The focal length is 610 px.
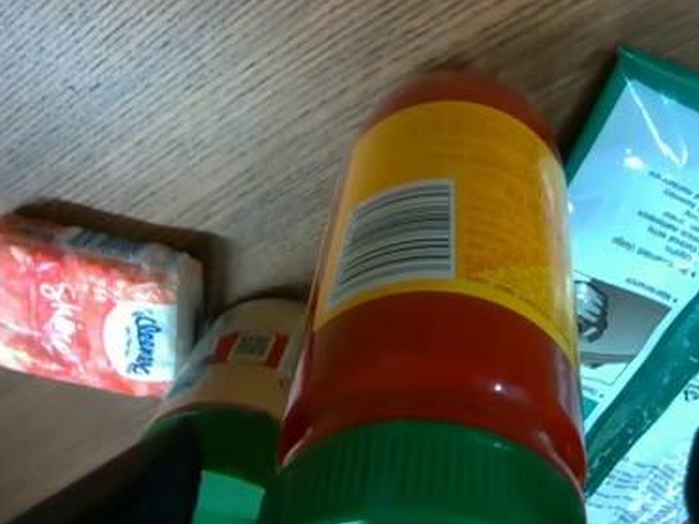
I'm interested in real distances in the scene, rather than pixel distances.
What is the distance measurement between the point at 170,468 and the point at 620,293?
0.158 metres

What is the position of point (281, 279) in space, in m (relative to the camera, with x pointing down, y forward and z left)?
(0.007, 0.238, 0.024)

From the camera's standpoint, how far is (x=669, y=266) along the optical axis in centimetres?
19.0

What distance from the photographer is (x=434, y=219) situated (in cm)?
10.3

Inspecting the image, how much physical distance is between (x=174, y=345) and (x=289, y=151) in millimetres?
81

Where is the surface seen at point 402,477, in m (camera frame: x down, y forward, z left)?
(0.022, 0.063, -0.006)

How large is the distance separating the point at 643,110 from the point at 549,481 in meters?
0.136

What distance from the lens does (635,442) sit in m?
0.229

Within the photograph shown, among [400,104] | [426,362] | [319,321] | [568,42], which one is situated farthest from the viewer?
[568,42]

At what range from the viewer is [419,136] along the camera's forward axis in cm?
12.7

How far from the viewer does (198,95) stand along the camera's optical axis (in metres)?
0.206

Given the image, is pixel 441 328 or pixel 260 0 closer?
pixel 441 328

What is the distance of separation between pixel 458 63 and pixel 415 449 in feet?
0.478

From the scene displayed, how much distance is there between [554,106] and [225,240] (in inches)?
4.99

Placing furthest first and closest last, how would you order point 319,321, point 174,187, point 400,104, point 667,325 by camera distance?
point 174,187 → point 667,325 → point 400,104 → point 319,321

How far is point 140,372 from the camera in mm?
237

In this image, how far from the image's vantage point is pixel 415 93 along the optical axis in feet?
0.493

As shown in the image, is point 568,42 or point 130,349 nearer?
point 568,42

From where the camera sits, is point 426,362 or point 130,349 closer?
point 426,362

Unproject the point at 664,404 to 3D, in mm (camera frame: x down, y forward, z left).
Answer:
(54, 218, -118)

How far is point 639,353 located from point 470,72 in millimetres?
116

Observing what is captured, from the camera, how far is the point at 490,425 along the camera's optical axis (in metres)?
0.070

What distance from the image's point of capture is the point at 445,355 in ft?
0.254
